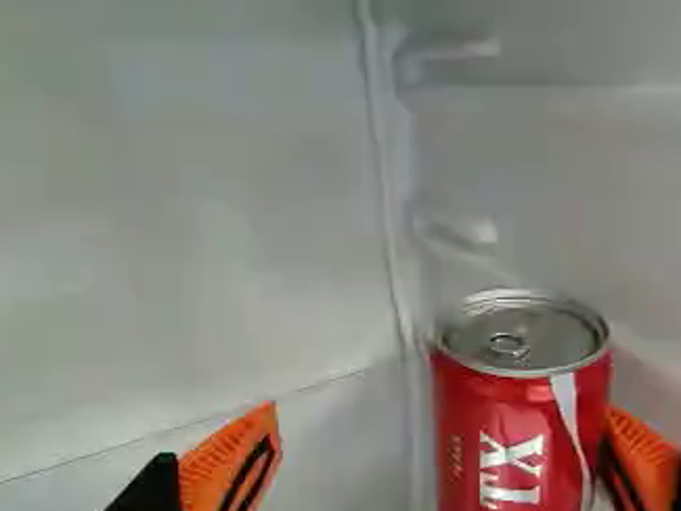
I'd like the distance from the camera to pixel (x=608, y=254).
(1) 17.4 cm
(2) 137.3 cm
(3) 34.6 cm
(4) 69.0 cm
(1) 17.4 cm

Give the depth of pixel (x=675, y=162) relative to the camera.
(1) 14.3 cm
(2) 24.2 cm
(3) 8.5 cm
(1) 14.3 cm

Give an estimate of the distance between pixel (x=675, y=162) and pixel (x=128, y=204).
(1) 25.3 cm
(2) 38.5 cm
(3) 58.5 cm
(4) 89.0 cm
(1) 25.3 cm

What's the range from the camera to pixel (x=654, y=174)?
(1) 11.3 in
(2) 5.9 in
(2) 5.9 in

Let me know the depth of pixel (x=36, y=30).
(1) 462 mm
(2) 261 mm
(2) 261 mm

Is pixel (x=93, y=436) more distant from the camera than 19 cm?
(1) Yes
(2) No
(1) Yes

